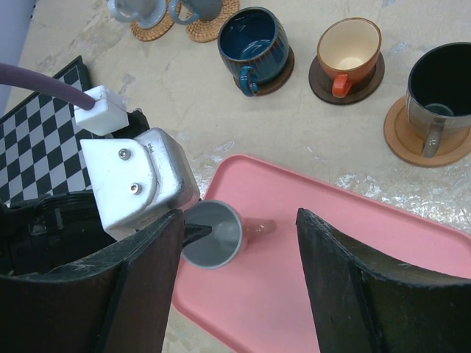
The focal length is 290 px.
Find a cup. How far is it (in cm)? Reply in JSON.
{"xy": [349, 45], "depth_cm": 30.5}
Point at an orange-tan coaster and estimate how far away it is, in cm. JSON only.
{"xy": [202, 31], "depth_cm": 46.3}
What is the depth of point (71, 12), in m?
0.63
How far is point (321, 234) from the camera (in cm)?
10.6
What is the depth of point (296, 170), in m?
0.36
